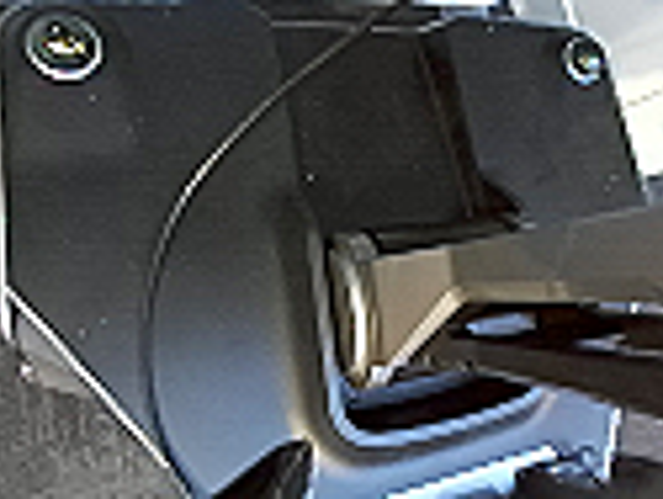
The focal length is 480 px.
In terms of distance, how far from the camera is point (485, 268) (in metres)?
0.222

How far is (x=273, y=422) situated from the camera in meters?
0.381

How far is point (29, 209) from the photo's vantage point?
1.235 ft

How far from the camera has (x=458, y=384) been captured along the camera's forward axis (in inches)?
18.21

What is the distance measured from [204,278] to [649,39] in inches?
24.87

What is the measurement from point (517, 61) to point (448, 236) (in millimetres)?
295

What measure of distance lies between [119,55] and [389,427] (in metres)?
0.388

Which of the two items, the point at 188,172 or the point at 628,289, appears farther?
the point at 188,172

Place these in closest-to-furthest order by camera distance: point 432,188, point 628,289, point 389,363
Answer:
1. point 628,289
2. point 389,363
3. point 432,188

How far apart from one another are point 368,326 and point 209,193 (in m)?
0.183

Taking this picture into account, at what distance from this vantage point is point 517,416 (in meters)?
0.433

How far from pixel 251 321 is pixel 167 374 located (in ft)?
0.244

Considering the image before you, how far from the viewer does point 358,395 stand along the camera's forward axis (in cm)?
43.8

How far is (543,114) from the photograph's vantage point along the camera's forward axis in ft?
1.747

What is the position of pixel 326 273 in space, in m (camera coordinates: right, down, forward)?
(-0.004, 0.019, 0.383)

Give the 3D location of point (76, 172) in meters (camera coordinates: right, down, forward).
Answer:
(-0.198, -0.060, 0.391)

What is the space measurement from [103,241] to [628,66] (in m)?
0.691

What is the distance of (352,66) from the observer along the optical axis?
0.529 meters

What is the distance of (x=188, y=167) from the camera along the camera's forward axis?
1.360 feet

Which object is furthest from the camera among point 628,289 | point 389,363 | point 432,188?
point 432,188

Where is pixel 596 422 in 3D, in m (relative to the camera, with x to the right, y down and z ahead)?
(0.271, 0.177, 0.460)

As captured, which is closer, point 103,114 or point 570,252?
point 570,252

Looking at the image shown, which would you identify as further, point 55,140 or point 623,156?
point 623,156
